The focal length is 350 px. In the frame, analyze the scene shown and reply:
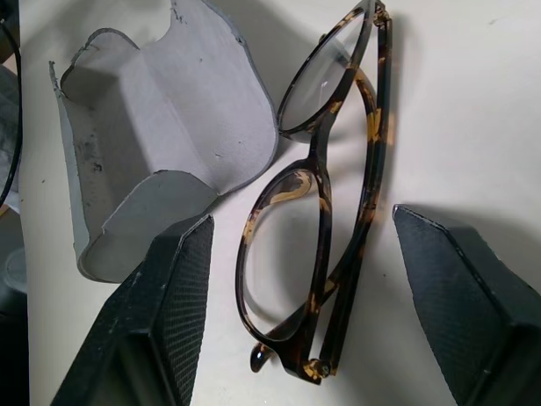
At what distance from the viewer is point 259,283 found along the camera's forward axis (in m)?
0.124

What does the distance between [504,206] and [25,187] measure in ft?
0.954

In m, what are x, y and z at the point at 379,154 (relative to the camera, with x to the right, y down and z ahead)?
(0.037, -0.016, 0.116)

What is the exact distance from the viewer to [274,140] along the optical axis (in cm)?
14.2

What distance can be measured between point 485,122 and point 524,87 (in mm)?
15

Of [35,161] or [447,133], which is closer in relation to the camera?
[447,133]

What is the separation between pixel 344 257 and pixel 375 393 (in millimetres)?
38

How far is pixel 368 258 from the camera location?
10.7 centimetres

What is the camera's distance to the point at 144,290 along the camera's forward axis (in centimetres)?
6.5

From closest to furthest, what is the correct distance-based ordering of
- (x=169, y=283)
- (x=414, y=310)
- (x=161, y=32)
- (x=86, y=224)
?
(x=169, y=283), (x=414, y=310), (x=86, y=224), (x=161, y=32)

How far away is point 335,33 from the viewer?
13.8cm

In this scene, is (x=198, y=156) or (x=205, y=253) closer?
(x=205, y=253)

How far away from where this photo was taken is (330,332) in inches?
4.05

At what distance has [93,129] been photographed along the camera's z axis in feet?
0.680

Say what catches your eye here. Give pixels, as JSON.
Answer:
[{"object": "glasses", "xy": [330, 213]}]

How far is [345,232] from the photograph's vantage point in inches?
4.52

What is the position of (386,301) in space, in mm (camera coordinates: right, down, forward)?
(33, 28, 99)

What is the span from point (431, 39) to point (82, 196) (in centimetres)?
14.8
